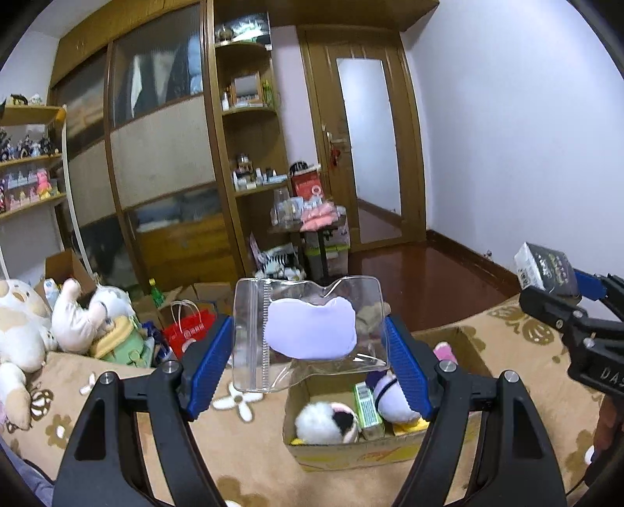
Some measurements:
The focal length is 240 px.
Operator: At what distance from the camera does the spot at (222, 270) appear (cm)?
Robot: The depth is 133.7cm.
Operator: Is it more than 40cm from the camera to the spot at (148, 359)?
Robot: Yes.
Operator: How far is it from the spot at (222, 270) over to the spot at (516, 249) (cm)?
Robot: About 178.5cm apart.
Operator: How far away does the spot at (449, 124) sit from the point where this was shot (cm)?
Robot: Looks like 137.9cm.
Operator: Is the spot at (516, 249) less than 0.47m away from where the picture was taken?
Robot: No.
